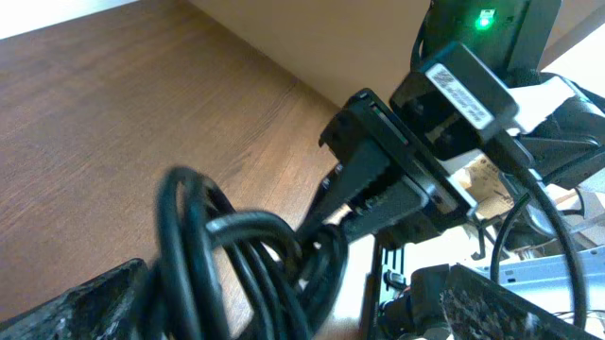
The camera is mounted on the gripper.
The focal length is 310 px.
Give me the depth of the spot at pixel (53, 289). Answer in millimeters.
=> It's about 334 mm away.
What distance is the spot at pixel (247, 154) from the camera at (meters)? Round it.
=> About 0.61 m from the camera.
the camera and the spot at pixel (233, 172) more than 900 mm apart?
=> no
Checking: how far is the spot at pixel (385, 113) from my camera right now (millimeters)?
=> Somewhere near 190 mm.
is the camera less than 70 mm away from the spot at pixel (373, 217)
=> no
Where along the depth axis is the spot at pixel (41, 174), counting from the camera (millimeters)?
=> Looks like 395 mm.
